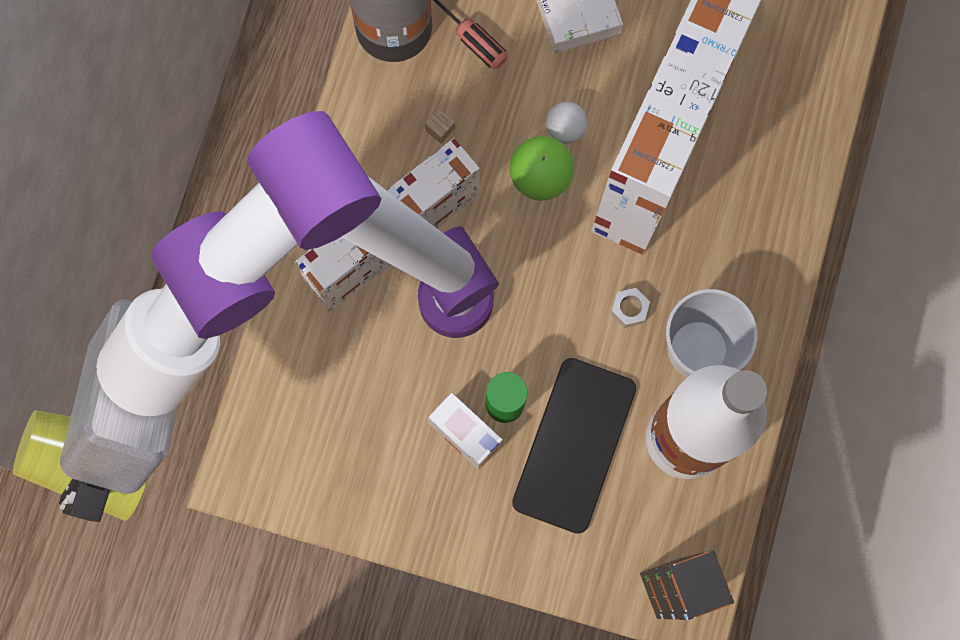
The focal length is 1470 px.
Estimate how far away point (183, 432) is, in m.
2.232
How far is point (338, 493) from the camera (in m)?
1.357
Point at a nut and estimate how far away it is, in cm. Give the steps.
Location: (635, 297)
Endpoints: (624, 327), (635, 288)
Size in pixels = sqrt((635 - 624)^2 + (327 - 288)^2) = 41 px
True size: about 3.9 cm
Distance = focal length * true size / size in pixels = 1470 * 3.9 / 41 = 139.8 cm
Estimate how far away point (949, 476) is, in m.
1.424
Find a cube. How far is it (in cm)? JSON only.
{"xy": [440, 126], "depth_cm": 140.5}
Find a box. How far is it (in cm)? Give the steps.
Location: (465, 430)
Endpoints: (439, 406), (491, 455)
Size in pixels = sqrt((491 - 439)^2 + (455 - 406)^2) = 71 px
True size: about 6.5 cm
Distance = focal length * true size / size in pixels = 1470 * 6.5 / 71 = 134.6 cm
